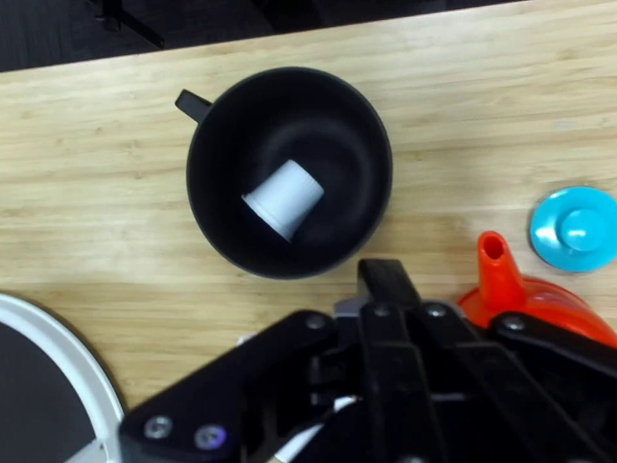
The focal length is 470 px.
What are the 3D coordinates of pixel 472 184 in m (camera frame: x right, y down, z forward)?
(0.118, -0.034, 0.343)

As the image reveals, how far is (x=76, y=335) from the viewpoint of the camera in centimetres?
42.6

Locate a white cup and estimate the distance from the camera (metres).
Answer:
[286, 198], 0.332 metres

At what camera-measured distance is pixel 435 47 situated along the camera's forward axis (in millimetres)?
343

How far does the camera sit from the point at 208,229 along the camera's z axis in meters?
0.301

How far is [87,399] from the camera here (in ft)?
1.287

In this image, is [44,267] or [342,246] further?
[44,267]

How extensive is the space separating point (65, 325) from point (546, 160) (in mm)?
422

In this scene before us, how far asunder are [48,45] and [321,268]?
1515 millimetres

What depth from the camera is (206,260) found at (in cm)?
39.3

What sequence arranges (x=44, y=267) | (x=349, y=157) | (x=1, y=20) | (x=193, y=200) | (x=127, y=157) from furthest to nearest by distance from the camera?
(x=1, y=20) → (x=44, y=267) → (x=127, y=157) → (x=349, y=157) → (x=193, y=200)

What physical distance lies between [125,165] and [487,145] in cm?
29.2

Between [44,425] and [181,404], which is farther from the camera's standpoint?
[44,425]

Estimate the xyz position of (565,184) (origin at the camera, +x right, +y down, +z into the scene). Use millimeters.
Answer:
(178, -33, 329)

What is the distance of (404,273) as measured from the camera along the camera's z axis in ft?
0.513

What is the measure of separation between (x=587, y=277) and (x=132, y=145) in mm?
366

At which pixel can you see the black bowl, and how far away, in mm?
[331,128], 356 mm

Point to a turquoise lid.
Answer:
(579, 229)

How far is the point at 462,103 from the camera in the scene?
13.45 inches

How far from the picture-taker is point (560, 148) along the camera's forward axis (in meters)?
0.329
